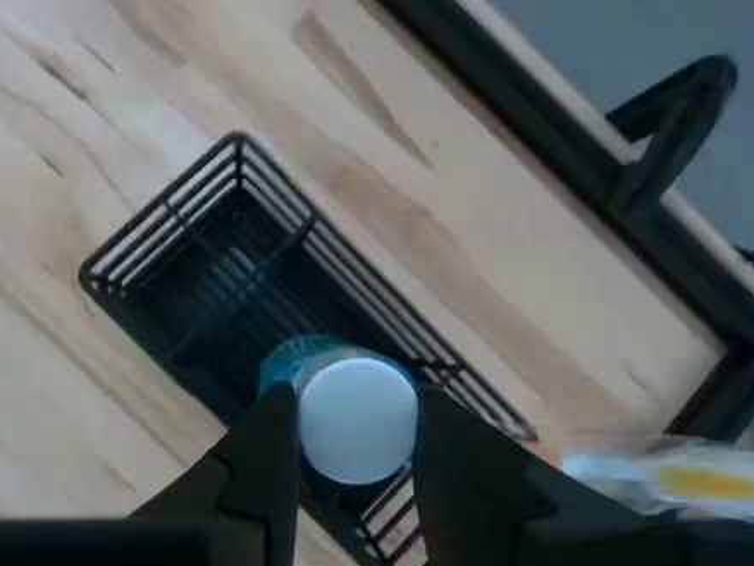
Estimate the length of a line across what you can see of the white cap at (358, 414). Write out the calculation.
True size ~ 2.2 cm
Endpoints: (358, 358), (358, 484)
Apparent size = 484 - 358 = 126 px
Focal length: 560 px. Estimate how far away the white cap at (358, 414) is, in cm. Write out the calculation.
Distance = focal length * true size / apparent size = 560 * 2.2 / 126 = 9.8 cm
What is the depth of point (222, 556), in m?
0.043
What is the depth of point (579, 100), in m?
0.300
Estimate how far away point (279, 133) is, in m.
0.290
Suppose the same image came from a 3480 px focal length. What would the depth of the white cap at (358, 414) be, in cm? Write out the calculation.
Distance = focal length * true size / apparent size = 3480 * 2.2 / 126 = 60.8 cm
